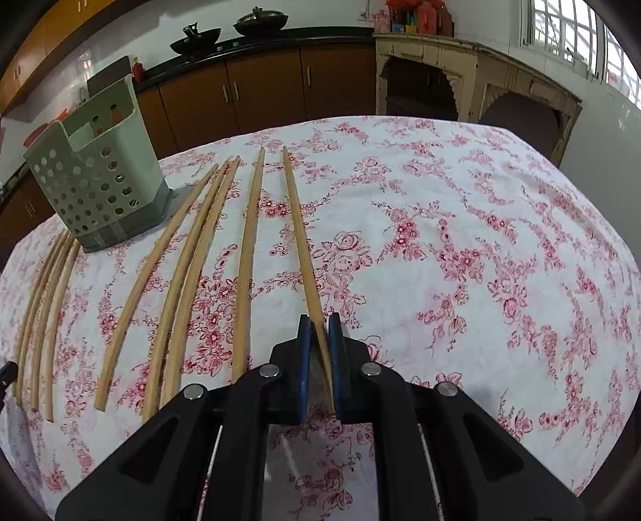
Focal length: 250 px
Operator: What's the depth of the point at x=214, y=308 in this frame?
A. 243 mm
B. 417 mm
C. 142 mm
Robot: C.
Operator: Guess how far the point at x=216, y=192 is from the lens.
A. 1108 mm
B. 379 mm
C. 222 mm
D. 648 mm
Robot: C.
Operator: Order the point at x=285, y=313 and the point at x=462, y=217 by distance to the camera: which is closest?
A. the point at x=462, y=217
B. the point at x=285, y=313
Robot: B.
